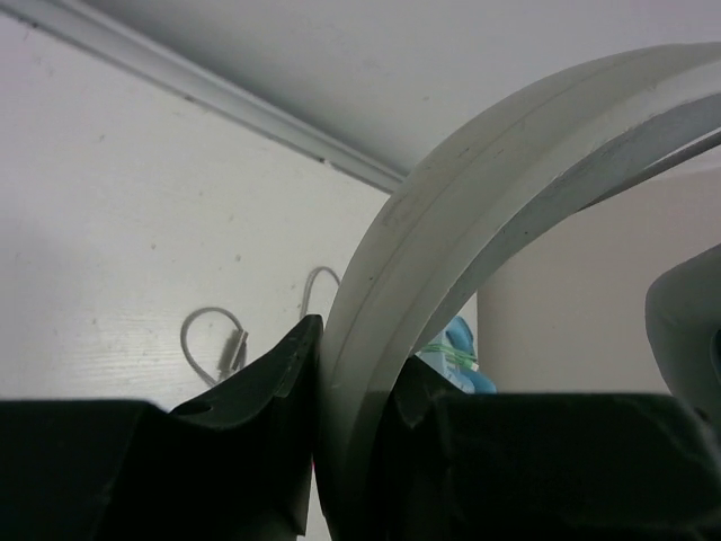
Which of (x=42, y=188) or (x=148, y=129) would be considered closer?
(x=42, y=188)

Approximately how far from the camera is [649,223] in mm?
822

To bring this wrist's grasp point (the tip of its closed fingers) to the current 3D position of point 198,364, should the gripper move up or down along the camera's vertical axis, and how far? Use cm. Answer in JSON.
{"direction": "down", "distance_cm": 7.9}

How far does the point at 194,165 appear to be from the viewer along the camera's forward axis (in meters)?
0.467

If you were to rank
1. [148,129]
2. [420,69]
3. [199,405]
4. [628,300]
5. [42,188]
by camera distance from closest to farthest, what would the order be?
1. [199,405]
2. [42,188]
3. [148,129]
4. [420,69]
5. [628,300]

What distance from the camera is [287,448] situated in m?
0.071

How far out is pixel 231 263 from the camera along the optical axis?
49.3cm

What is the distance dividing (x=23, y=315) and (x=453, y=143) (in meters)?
0.381

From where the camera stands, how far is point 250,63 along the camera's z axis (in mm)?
519

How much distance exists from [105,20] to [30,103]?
0.426 ft

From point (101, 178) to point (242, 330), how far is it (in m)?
0.209

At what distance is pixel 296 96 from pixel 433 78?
0.180 m

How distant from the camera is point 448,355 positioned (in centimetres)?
72.5

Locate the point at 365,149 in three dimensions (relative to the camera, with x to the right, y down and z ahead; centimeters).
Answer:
(1.0, -20.4, 72.6)

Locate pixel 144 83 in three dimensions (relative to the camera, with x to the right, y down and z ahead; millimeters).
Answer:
(-214, -188, 432)

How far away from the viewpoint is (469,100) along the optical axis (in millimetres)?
597

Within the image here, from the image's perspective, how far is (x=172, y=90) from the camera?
1.516 feet

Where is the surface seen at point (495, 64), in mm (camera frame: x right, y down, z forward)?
(165, -251, 525)

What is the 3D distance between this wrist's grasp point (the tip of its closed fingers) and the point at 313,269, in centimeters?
44.5

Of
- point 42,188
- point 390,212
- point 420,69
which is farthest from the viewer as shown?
point 420,69

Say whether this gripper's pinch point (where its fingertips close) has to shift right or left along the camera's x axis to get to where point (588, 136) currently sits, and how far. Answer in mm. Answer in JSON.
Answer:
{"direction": "right", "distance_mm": 46}

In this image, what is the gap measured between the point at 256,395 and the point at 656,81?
0.091 m

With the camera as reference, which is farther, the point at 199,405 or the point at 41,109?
the point at 41,109

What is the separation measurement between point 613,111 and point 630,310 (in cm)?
88.5

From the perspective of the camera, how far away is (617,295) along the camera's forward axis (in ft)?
2.741

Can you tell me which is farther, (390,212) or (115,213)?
(115,213)

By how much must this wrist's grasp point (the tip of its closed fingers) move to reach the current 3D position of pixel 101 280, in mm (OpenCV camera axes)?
(-224, -9, 237)
